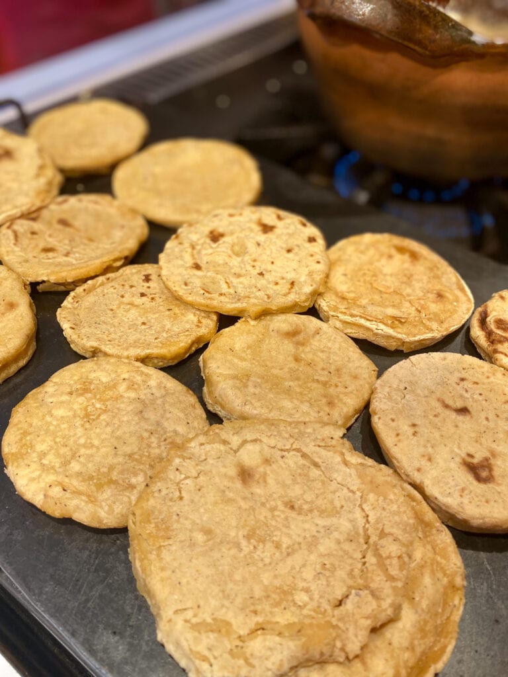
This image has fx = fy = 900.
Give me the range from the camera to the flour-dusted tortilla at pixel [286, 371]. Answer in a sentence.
The camera's distance to the flour-dusted tortilla at pixel [286, 371] comes out to 588mm.
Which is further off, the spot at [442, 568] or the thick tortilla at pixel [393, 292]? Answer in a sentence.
Between the thick tortilla at pixel [393, 292] and the spot at [442, 568], the one that lies farther from the camera is the thick tortilla at pixel [393, 292].
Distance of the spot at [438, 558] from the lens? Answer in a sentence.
The range from the camera to the spot at [438, 558] is 515mm.
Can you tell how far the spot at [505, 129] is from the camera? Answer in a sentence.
From where the picture was taken, the spot at [505, 129] is about 689mm away.
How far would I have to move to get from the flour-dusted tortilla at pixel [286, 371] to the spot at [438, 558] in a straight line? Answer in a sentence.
distance from the flour-dusted tortilla at pixel [286, 371] to the spot at [438, 558] is roughly 153mm
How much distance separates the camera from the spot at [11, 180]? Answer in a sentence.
The depth at the spot at [11, 180] is 708mm.
